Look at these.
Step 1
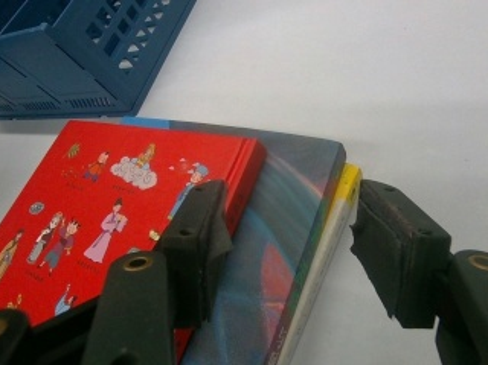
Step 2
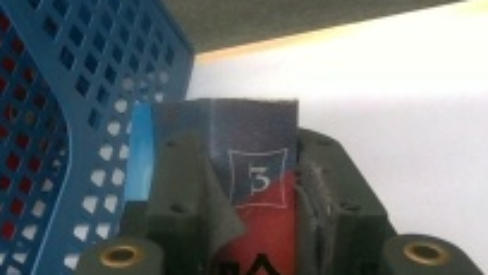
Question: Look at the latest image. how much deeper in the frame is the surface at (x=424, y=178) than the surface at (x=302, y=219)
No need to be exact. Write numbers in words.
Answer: eight inches

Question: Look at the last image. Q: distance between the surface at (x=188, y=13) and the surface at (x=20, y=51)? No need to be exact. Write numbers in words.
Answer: fifty-one inches

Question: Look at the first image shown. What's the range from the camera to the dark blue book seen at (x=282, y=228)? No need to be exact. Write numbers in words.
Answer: six inches

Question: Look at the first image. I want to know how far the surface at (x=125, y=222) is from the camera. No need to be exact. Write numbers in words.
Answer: seven inches

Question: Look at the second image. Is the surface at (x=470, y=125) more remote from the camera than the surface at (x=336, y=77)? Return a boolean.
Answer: false

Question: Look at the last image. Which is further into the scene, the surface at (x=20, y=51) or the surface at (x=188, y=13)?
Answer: the surface at (x=188, y=13)

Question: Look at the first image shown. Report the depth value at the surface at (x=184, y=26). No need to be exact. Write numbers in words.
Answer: fourteen inches

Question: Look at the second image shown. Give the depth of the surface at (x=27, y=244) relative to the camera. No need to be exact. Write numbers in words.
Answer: fourteen inches

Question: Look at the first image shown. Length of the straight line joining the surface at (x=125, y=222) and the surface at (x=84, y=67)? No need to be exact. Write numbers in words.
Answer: six inches

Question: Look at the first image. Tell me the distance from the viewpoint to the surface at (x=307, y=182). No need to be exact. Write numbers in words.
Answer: six inches

